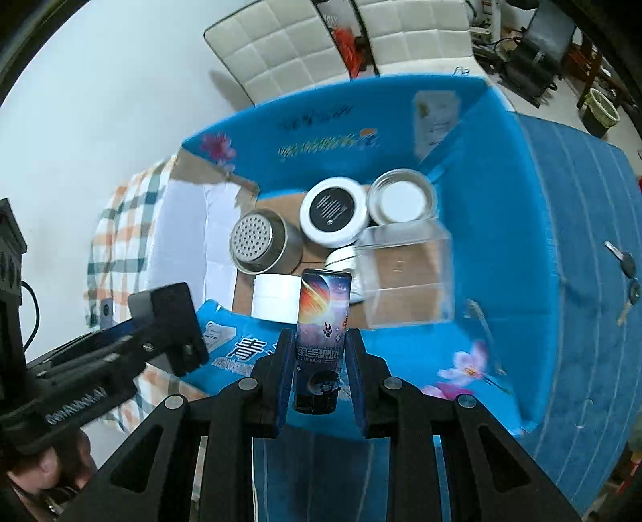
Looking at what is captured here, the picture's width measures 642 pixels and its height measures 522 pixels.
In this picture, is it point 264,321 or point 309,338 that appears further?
point 264,321

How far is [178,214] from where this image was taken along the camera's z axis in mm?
246

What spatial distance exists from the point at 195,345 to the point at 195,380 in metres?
0.052

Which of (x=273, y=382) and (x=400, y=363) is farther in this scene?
(x=400, y=363)

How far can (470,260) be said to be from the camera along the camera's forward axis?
17.5 centimetres

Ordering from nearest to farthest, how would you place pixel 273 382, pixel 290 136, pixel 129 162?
pixel 273 382
pixel 290 136
pixel 129 162

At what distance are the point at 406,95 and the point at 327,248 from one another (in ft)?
0.565

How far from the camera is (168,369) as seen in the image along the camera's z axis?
14.0cm

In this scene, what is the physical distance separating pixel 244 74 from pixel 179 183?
78.6cm

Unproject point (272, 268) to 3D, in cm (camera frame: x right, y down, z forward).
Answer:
(-4.4, -0.3, 23.5)

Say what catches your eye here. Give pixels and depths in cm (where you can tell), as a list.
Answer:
- perforated metal cup [263,243]: 22.5 cm
- round white tin [333,211]: 23.9 cm
- metal lid [403,201]: 21.2 cm
- clear plastic box [405,277]

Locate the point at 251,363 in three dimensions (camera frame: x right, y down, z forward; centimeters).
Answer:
(-5.9, 8.1, 20.0)

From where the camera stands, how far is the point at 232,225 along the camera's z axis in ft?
0.967

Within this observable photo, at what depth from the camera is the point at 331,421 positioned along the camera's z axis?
0.430 ft

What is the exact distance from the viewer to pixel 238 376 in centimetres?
18.1

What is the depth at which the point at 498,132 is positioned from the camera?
0.401ft

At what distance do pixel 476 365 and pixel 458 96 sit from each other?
21.0cm

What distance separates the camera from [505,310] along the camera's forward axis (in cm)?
12.8
